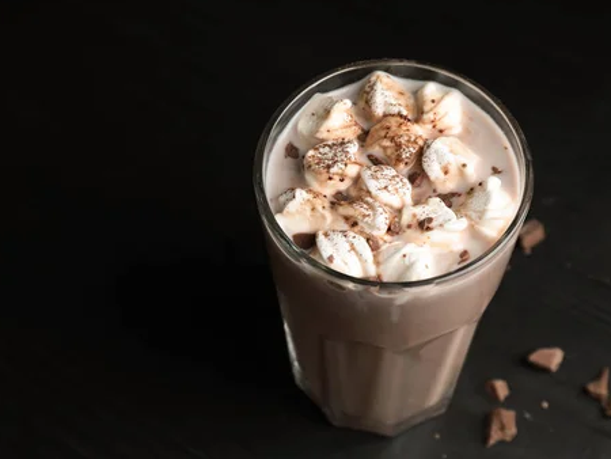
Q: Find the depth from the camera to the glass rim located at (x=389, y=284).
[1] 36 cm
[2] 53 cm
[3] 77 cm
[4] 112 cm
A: 2
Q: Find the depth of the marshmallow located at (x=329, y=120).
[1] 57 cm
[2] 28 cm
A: 1
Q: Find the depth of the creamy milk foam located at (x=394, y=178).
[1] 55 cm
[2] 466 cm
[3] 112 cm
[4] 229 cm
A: 1
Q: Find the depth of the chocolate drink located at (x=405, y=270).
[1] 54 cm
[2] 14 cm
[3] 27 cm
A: 1
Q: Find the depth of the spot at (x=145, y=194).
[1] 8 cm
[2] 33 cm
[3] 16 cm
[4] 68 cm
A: 4
